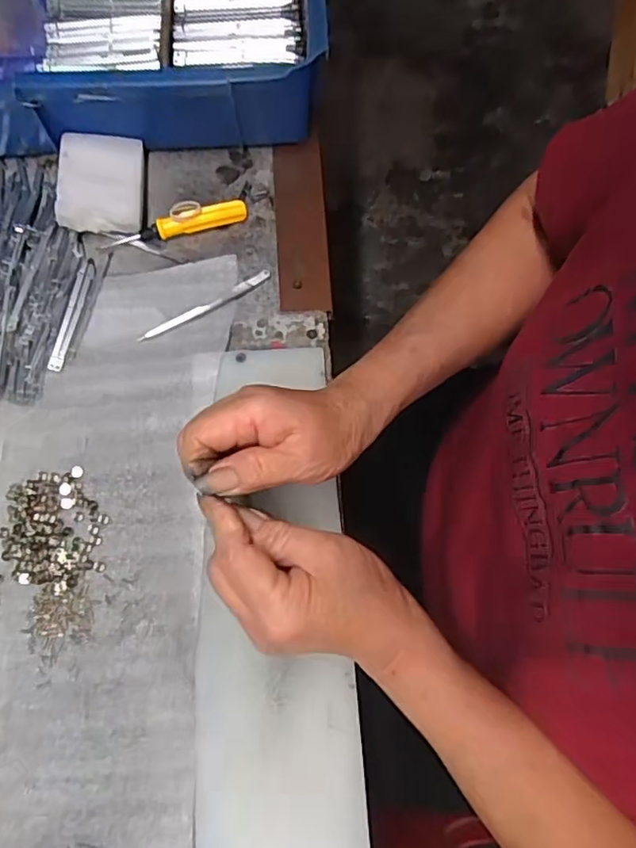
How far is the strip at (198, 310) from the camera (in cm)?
42.3
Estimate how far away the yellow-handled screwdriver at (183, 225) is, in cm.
44.4
